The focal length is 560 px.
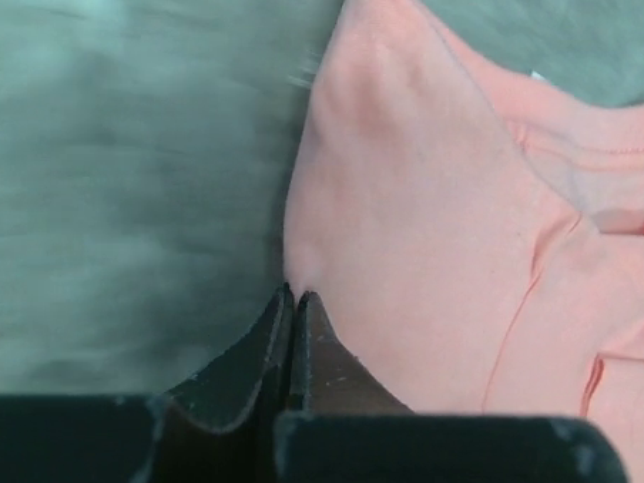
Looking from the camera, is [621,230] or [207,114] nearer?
[207,114]

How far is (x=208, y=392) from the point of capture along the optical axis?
0.080 meters

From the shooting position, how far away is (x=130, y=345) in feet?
0.467

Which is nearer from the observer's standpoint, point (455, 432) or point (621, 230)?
point (455, 432)

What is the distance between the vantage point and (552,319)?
21.3 centimetres

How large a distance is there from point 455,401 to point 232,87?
12.8cm

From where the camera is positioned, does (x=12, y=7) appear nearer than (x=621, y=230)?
Yes

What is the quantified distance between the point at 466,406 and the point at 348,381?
0.410ft

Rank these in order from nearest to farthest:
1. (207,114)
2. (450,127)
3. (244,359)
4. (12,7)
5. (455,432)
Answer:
(455,432) → (244,359) → (12,7) → (207,114) → (450,127)

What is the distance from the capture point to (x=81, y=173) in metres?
0.134

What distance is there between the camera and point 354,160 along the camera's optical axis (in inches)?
6.55

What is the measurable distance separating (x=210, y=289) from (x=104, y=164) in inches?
1.66

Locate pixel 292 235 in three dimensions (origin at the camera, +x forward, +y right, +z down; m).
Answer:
(0.160, -0.008, -0.002)

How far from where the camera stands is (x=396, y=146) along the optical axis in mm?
172

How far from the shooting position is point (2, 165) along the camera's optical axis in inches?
4.96

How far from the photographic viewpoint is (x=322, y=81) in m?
0.159

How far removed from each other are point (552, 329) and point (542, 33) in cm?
11.1

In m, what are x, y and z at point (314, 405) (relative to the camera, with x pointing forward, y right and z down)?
(0.076, -0.001, 0.022)

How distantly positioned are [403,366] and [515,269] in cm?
5.5

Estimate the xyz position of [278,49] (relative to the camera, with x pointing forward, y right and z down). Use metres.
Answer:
(0.156, -0.012, -0.054)

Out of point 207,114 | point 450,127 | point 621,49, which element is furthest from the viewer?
point 621,49

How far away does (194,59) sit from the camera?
14.5 centimetres

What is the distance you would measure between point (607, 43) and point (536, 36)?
4.1 cm
